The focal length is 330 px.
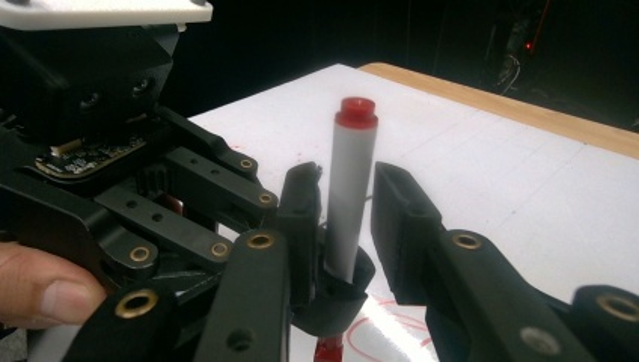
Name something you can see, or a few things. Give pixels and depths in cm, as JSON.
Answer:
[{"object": "red marker", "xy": [350, 187], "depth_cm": 8.5}]

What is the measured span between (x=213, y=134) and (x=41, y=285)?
7.8 cm

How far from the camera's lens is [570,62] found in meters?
1.455

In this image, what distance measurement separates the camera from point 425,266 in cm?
7.4

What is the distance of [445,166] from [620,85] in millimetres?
1522

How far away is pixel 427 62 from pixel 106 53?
1477 millimetres

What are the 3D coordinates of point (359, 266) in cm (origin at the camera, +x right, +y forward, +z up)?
(1.4, 11.1, -2.9)

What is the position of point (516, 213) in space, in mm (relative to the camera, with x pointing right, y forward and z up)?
(166, 273, -28)

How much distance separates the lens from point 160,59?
110mm

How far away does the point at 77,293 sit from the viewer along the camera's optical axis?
10.0 cm

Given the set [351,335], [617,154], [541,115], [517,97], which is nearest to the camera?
[351,335]

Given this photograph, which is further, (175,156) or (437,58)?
(437,58)

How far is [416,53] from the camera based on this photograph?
136.4cm

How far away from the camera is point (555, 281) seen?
0.725 feet

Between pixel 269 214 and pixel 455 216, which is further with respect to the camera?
pixel 455 216

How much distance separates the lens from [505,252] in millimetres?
242

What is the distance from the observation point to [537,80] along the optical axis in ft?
5.233

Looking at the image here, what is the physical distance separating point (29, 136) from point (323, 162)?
10.55 inches
